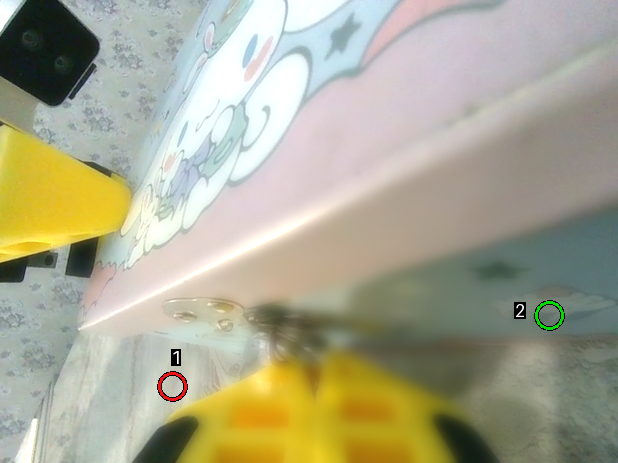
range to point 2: 61 mm
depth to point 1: 232 mm
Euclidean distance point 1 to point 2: 226 mm
